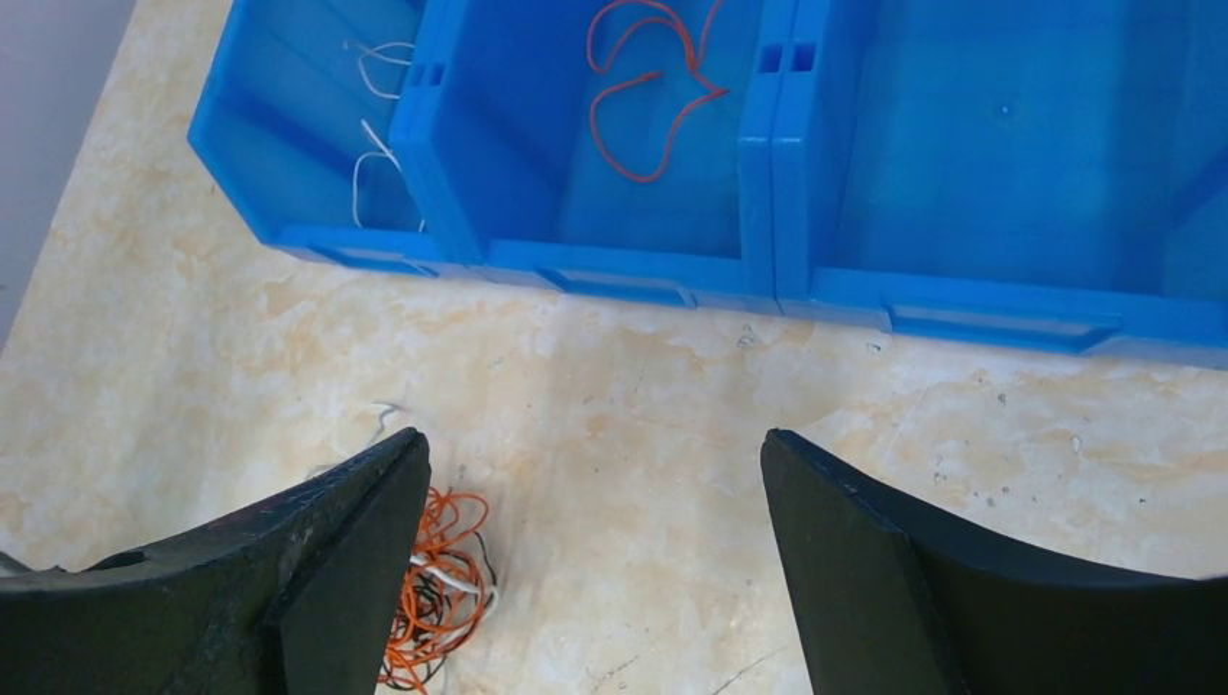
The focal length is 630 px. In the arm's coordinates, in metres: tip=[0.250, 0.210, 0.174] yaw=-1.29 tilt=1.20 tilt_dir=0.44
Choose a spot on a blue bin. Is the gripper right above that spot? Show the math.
Blue bin: at (565, 228)
Where the gripper would land: (736, 489)
Offset right in the picture ≈ -0.086 m
Offset up in the picture ≈ 0.147 m
Picture right, in the arm's axes = (cos(yaw), sin(yaw)) = (cos(-1.29), sin(-1.29)) = (0.277, -0.961)
Picture up, in the arm's axes = (-sin(yaw), cos(yaw)) = (0.961, 0.277)
Move = offset right × picture right + offset up × picture up = -0.086 × (0.277, -0.961) + 0.147 × (0.961, 0.277) = (0.117, 0.123) m
Target = tip + move = (0.250, 0.210) + (0.117, 0.123) = (0.367, 0.333) m
Length of the move = √(0.117² + 0.123²) = 0.170 m
Lined up (within 0.02 m)? 0.170 ≥ 0.02, so no
